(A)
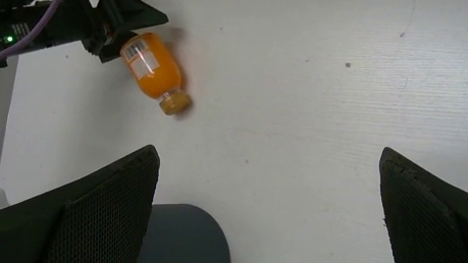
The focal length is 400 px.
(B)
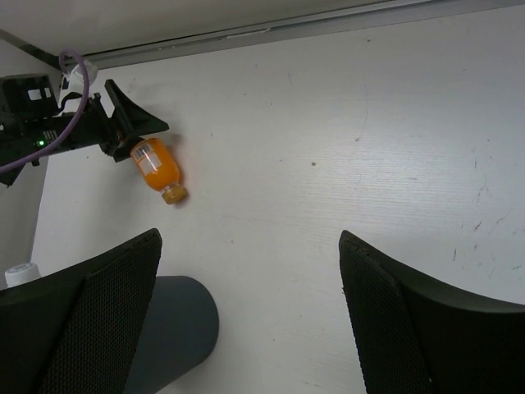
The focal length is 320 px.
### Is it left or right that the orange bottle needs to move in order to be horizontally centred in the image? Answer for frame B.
right

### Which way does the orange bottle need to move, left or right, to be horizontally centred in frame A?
right

